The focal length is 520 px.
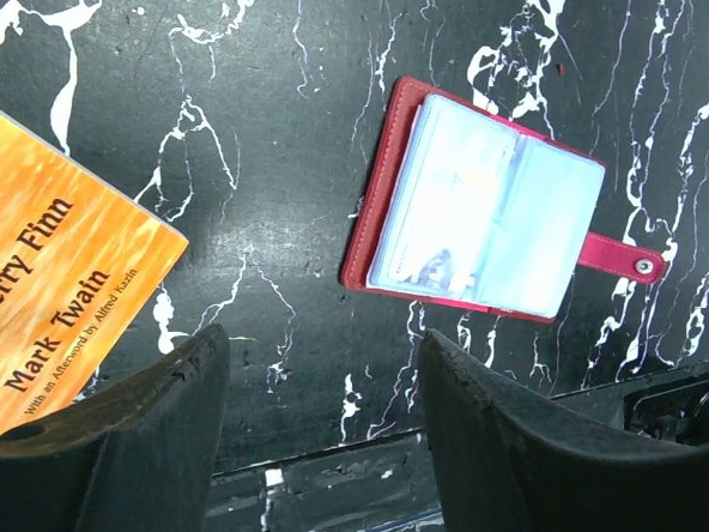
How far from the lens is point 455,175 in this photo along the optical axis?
0.856 ft

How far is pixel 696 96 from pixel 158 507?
0.40m

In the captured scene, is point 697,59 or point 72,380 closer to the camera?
point 72,380

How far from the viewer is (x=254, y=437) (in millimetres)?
260

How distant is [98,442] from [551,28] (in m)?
0.29

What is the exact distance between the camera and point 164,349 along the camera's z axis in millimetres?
225

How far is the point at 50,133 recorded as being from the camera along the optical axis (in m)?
0.18

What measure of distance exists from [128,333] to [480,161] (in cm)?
18.7

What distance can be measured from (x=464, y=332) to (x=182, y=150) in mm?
189

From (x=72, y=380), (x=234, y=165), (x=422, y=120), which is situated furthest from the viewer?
(x=422, y=120)

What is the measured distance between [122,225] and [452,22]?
7.03 inches

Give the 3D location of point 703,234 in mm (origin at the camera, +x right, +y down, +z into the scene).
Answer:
(263, -24, 400)

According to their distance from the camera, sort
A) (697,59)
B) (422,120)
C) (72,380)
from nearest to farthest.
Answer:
(72,380) → (422,120) → (697,59)

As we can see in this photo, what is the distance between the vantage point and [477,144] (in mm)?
263

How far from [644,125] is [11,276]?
1.167 ft

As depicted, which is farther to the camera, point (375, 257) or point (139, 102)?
point (375, 257)

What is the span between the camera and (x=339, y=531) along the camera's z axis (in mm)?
307

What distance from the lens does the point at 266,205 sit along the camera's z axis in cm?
23.0

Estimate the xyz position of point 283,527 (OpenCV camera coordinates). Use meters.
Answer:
(-0.040, 0.147, 0.286)

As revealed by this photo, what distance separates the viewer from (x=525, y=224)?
29.2 cm

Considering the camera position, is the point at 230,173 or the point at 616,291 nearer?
the point at 230,173

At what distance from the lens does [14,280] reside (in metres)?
0.17

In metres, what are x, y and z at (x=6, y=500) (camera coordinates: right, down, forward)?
(-0.033, 0.022, 0.047)
